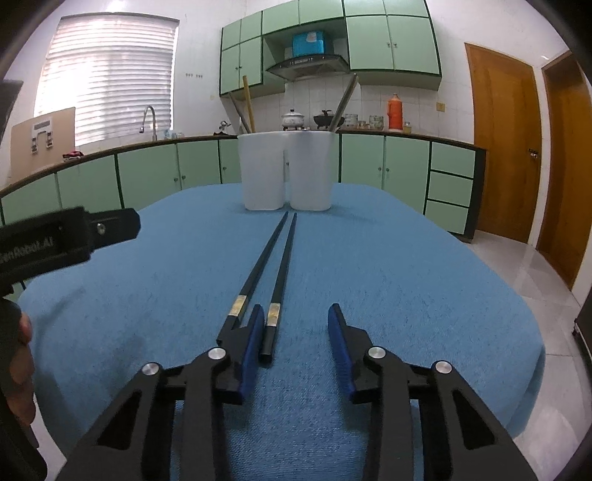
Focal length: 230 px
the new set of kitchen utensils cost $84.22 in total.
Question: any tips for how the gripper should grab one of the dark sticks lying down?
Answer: close the jaws gently around the thicker end and keep the stick level as you lift it.

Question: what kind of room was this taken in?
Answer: a kitchen

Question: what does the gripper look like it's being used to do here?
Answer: pick up chopsticks

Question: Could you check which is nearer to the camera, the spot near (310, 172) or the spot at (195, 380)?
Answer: The spot at (195, 380)

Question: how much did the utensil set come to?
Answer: $84.22

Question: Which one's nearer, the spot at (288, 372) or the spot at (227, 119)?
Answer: The spot at (288, 372)

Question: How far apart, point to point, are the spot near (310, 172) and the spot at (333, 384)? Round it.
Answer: 29 centimetres

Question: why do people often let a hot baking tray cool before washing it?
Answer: cold water on a hot tray can make it warp, and you could burn your hands.

